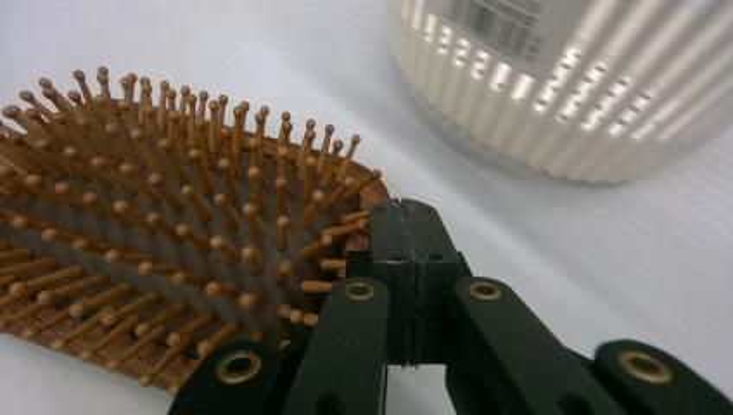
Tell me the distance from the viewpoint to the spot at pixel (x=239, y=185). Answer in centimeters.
10.9 cm
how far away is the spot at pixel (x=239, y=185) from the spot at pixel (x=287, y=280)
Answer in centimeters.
3.3 cm
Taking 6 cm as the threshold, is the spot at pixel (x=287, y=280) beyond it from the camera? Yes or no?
Yes
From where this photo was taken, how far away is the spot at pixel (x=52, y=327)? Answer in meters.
0.087 m
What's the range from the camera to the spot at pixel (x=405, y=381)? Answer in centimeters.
10.7 cm
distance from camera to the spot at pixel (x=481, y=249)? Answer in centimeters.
13.1 cm
